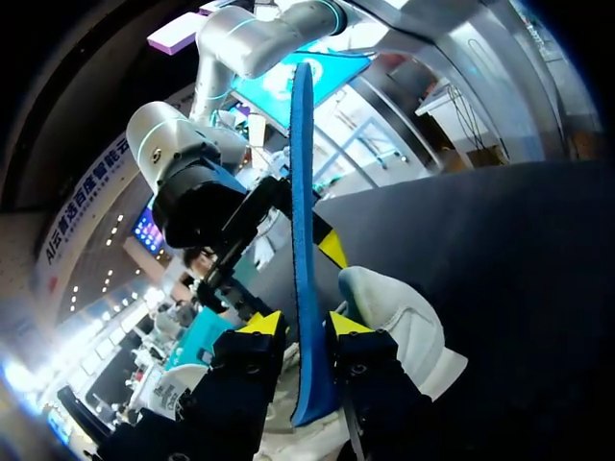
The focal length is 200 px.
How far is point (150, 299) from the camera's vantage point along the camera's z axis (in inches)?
181.50

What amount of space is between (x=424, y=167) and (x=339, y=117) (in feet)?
7.272

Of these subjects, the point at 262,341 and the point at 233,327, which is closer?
the point at 262,341

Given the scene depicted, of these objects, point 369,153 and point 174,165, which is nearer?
point 174,165

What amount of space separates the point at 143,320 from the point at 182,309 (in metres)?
3.763

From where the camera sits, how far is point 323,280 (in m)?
0.415

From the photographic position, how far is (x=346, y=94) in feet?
8.473

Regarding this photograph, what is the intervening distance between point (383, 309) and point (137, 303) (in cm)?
701.6

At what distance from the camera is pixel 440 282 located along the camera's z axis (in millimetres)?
184

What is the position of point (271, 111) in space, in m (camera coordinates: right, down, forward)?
(-0.256, -0.911, 1.290)

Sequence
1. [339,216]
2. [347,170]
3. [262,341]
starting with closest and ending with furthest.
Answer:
[262,341] < [339,216] < [347,170]

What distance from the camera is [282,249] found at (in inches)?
36.05

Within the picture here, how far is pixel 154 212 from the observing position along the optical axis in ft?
0.401

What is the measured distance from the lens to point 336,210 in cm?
68.0

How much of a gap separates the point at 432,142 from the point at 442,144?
146 millimetres

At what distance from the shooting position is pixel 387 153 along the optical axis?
2.894 m

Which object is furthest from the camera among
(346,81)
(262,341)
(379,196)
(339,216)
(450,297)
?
(346,81)

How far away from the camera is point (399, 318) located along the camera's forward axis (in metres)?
0.102

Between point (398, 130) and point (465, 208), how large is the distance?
1816 millimetres

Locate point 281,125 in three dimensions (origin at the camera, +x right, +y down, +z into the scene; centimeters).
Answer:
(-18.3, -80.4, 132.7)

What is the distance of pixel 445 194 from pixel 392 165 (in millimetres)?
2728

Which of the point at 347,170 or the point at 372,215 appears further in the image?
the point at 347,170

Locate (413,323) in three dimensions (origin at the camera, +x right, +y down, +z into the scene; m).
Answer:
(0.065, 0.053, 0.103)
